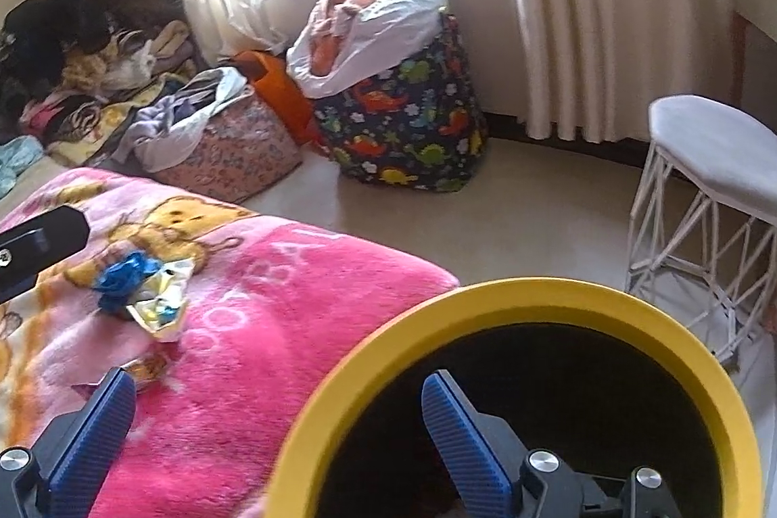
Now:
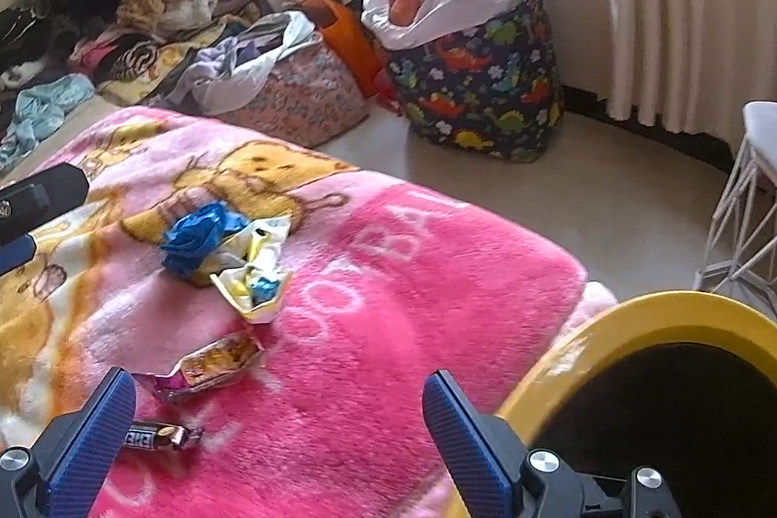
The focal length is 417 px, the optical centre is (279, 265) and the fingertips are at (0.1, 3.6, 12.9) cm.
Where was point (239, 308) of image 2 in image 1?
[149, 330]
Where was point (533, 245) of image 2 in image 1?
[397, 261]
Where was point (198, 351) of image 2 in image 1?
[122, 367]
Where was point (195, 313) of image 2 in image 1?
[122, 340]
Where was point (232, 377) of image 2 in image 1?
[148, 384]
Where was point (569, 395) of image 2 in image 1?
[388, 373]
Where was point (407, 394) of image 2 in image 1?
[277, 386]
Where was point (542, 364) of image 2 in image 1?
[359, 347]
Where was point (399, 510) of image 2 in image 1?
[273, 476]
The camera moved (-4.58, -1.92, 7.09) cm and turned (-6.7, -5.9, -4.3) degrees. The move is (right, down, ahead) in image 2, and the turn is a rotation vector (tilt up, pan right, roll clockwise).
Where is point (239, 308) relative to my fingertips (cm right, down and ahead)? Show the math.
Same point in image 1: (149, 330)
Lens distortion: too large to triangulate
Depth by eye ≈ 24.6 cm
Right of the camera = (x − centre x) × depth / focal length = (239 − 279) × 24.6 / 417 = -2.4 cm
Down from the camera = (y − centre y) × depth / focal length = (308 − 265) × 24.6 / 417 = 2.5 cm
Offset = (right, down, depth) − fingertips = (-2.4, 2.5, 24.6) − (0.1, 3.6, 12.9) = (-2.5, -1.1, 11.7) cm
Between the fingers? no
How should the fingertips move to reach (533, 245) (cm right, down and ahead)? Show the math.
Same point in image 1: (397, 261)
Lens distortion: too large to triangulate
Depth by eye ≈ 25.2 cm
Right of the camera ≈ 17.8 cm
Down from the camera ≈ -1.4 cm
Offset = (right, down, depth) − fingertips = (17.8, -1.4, 25.2) − (0.1, 3.6, 12.9) = (17.7, -5.0, 12.3) cm
Between the fingers? no
